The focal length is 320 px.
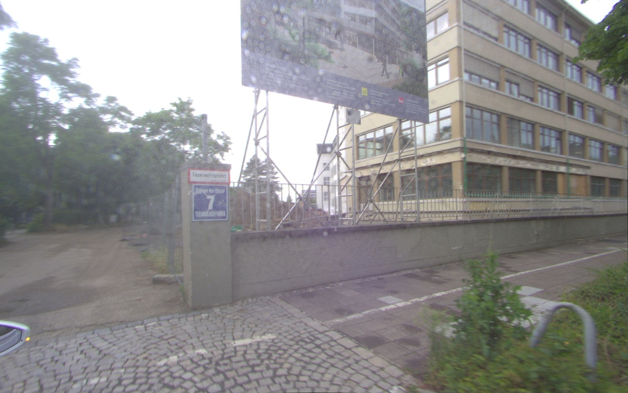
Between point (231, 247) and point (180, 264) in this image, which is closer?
point (231, 247)

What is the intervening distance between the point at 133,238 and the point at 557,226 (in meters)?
19.9

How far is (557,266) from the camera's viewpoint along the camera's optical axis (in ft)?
24.4

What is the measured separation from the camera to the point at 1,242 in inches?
644

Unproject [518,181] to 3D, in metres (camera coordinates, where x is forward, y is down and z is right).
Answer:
(31.05, -1.94, 19.71)

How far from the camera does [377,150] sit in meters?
36.3

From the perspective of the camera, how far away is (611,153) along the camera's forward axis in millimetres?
42896

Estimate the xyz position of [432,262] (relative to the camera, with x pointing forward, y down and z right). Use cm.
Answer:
(725, 129, 267)

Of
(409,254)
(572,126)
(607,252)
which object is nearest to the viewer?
(409,254)

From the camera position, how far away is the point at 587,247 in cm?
1047

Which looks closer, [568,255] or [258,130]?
[258,130]

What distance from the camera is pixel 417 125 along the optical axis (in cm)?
803

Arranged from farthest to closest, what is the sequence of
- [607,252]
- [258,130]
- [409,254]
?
[607,252] → [409,254] → [258,130]

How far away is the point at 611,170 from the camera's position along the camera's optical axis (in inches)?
1546

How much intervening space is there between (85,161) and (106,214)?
14793mm

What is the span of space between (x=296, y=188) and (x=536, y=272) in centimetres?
529

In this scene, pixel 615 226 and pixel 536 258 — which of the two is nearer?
pixel 536 258

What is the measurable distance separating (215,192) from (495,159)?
26450 mm

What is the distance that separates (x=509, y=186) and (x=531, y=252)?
19887 mm

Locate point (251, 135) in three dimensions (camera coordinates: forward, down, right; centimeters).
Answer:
(670, -135, -132)

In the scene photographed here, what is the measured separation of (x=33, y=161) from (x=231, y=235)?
27619mm

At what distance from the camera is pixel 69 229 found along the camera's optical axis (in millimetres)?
26785

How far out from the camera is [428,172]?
99.5 feet
